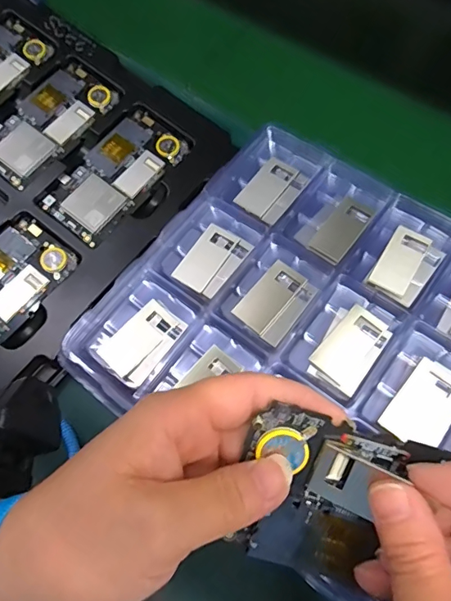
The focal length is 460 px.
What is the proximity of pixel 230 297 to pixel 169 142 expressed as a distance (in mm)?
202

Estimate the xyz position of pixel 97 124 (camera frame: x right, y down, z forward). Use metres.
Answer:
(-0.116, -0.160, 0.411)

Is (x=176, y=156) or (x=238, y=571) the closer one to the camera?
(x=238, y=571)

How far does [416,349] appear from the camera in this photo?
9.99 inches

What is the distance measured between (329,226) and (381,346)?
0.261 feet

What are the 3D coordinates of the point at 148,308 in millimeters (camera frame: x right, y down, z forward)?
(-45, 4, 270)

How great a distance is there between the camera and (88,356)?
261mm

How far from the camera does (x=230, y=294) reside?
270 millimetres

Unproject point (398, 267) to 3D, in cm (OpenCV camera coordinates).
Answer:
(10.2, -2.0, 27.3)

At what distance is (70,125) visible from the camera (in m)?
0.409

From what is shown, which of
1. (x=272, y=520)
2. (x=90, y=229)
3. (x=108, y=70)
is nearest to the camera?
(x=272, y=520)

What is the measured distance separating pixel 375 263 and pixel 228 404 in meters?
0.146

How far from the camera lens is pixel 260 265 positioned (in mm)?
277

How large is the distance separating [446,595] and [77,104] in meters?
0.432

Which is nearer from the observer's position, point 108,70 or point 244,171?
point 244,171

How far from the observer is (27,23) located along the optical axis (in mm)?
436

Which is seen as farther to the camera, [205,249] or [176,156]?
[176,156]

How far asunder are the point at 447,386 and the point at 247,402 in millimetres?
128

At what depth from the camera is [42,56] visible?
1.401 feet

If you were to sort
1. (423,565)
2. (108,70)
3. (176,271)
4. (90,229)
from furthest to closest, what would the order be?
(108,70) → (90,229) → (176,271) → (423,565)

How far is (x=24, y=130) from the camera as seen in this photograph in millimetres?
405

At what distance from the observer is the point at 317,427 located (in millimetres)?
178

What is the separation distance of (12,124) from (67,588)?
385 mm
